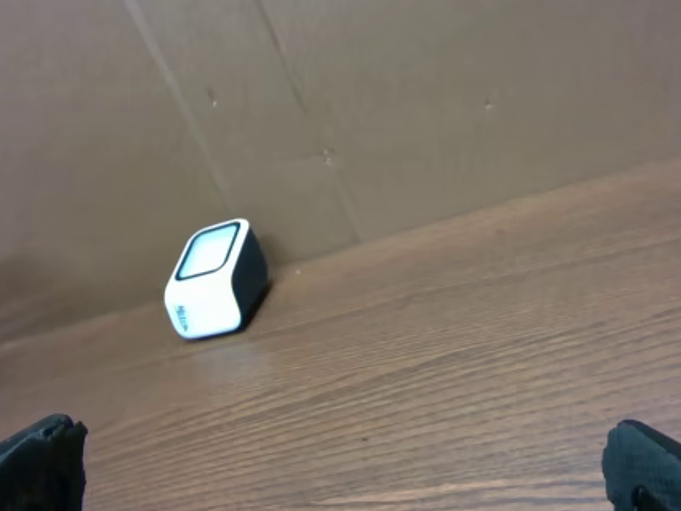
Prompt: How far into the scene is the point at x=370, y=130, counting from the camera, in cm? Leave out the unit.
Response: 59.4

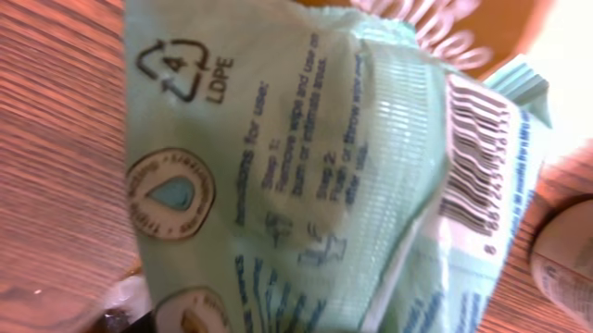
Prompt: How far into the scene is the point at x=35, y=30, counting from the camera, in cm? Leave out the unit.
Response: 12.3

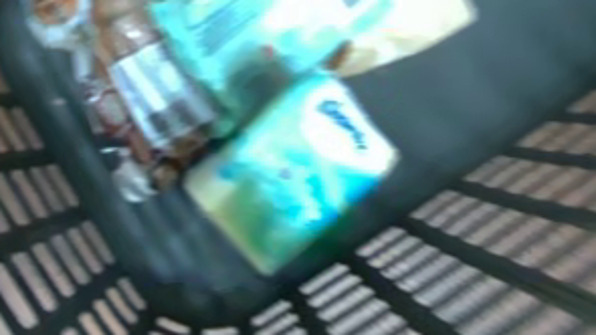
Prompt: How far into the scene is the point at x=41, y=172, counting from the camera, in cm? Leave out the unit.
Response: 31.9

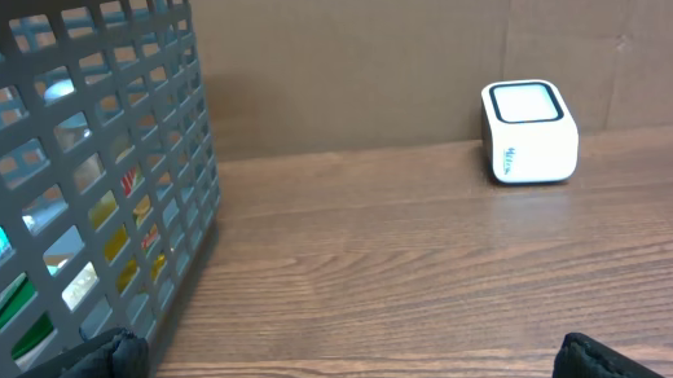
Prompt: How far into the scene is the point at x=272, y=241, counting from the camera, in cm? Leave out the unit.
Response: 44.2

